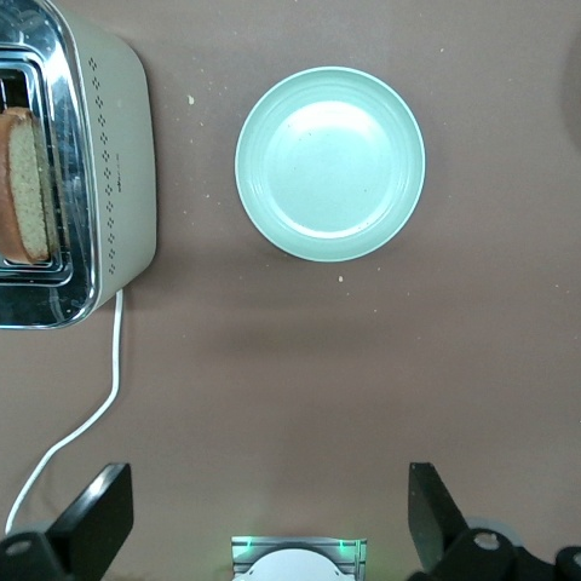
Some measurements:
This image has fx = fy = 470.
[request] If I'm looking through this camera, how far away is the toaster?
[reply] roughly 31.3 cm
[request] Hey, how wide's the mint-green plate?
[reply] roughly 19.9 cm
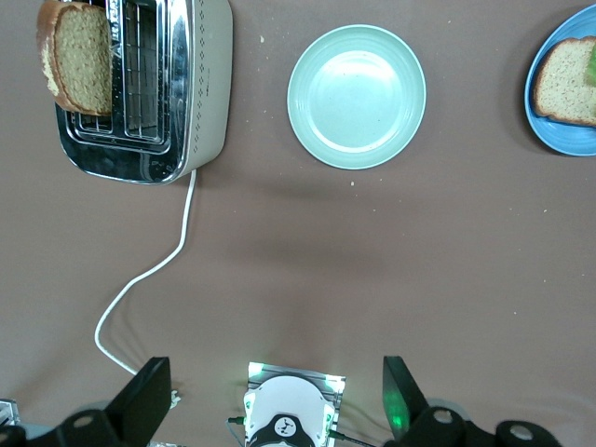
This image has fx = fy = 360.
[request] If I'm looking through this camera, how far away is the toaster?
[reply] roughly 39.6 cm
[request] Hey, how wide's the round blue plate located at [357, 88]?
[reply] roughly 19.9 cm
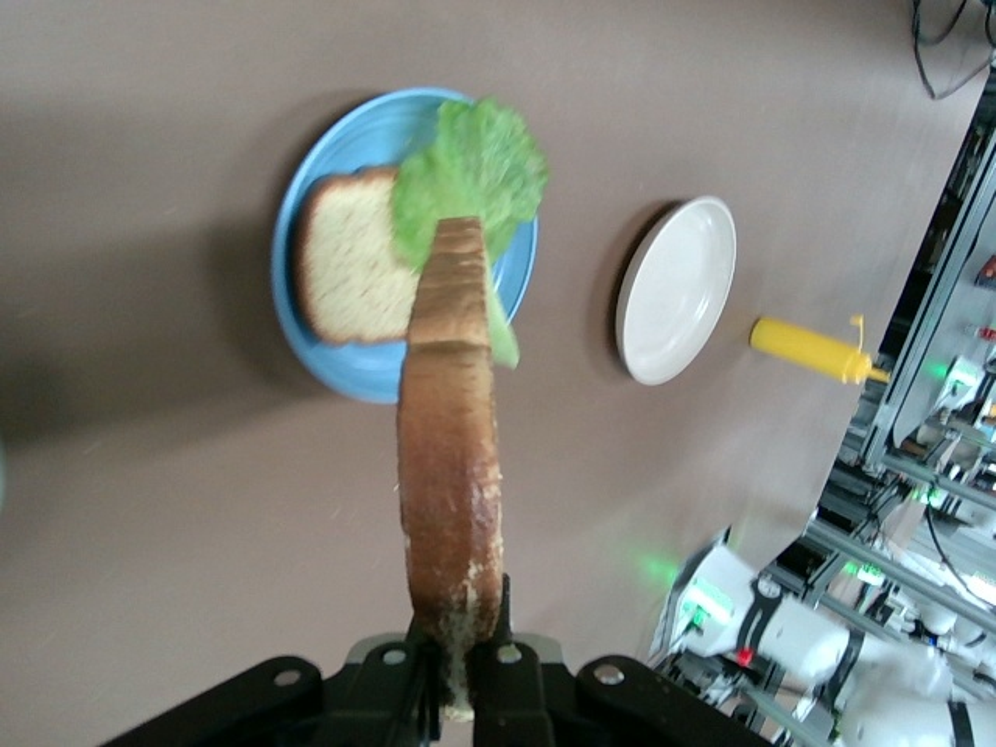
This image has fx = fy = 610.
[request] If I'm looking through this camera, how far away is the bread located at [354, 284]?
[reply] roughly 36.8 cm
